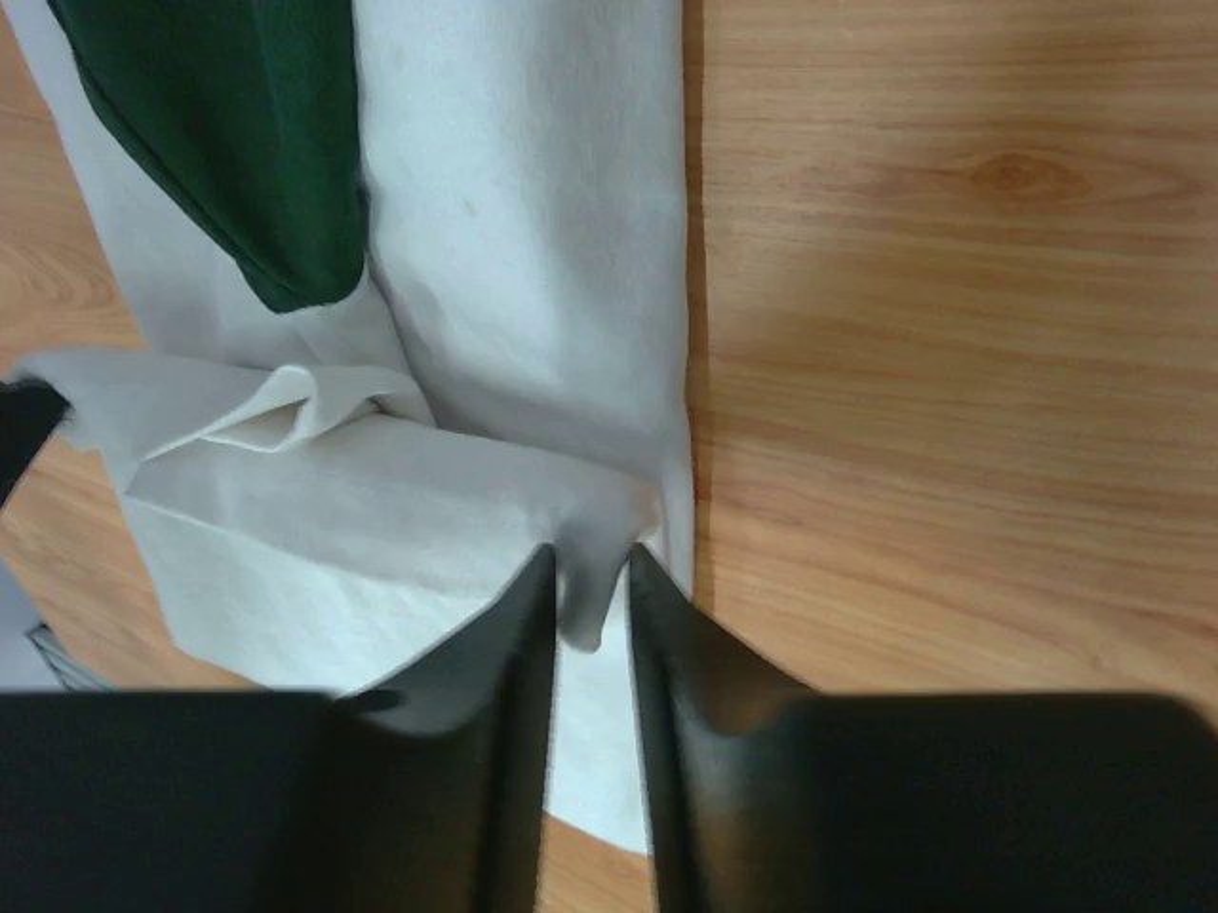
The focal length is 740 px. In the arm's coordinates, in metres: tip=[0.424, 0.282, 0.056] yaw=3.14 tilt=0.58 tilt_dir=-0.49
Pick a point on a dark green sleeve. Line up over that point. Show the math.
Dark green sleeve: pixel (225, 96)
Where the gripper would land: (595, 553)
Error right in the image: about -0.087 m
Error up in the image: about 0.078 m
Image right, in the arm's axes = (cos(yaw), sin(yaw)) = (cos(3.14), sin(3.14)) = (-1.000, 0.002)
Image up, in the arm's axes = (-sin(yaw), cos(yaw)) = (-0.002, -1.000)
Move = error right * image right + error up * image up = -0.087 * (-1.000, 0.002) + 0.078 * (-0.002, -1.000) = (0.087, -0.078) m
Target = tip + move = (0.424, 0.282) + (0.087, -0.078) = (0.511, 0.204) m
Distance to move = sqrt(0.087^2 + (-0.078)^2) = 0.117 m
Already lined up (within 0.02 m)? 0.117 >= 0.02, so no
